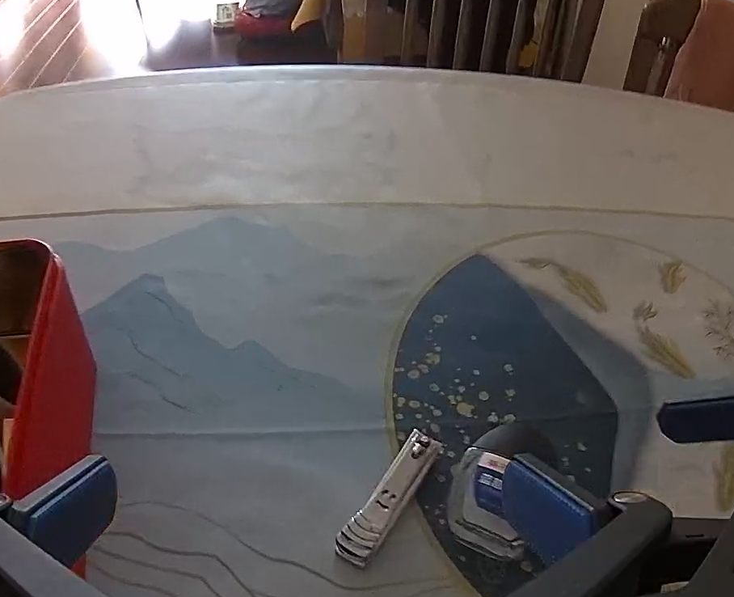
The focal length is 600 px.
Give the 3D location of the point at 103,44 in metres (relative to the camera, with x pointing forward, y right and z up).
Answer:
(2.357, -1.150, 1.152)

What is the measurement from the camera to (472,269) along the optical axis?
307 millimetres

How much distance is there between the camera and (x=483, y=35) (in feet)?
3.679

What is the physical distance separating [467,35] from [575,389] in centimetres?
99.4

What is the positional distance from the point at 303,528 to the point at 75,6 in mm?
3399

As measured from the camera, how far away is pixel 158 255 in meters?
0.293

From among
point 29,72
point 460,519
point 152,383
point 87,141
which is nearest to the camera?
point 460,519

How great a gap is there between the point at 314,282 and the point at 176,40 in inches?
99.52

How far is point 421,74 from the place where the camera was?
46.9cm

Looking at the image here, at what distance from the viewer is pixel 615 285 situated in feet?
1.021

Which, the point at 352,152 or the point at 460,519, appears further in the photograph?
the point at 352,152

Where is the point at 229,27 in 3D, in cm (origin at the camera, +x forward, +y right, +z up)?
(239.2, -57.4, 118.0)

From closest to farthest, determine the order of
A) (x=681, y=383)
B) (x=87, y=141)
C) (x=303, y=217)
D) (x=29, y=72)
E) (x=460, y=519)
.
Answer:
(x=460, y=519)
(x=681, y=383)
(x=303, y=217)
(x=87, y=141)
(x=29, y=72)

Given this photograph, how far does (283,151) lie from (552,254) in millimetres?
174

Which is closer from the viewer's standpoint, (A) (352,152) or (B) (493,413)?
(B) (493,413)

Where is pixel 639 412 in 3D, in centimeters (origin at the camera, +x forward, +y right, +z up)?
(25.2, 12.5, -5.0)

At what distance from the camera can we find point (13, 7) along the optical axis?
278.1cm

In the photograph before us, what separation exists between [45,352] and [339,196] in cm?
20.2

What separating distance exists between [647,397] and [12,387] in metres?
0.269

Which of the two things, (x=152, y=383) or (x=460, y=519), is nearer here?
(x=460, y=519)

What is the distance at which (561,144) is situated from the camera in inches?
16.28

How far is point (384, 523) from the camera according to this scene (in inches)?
7.91

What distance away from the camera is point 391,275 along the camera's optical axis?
0.978ft
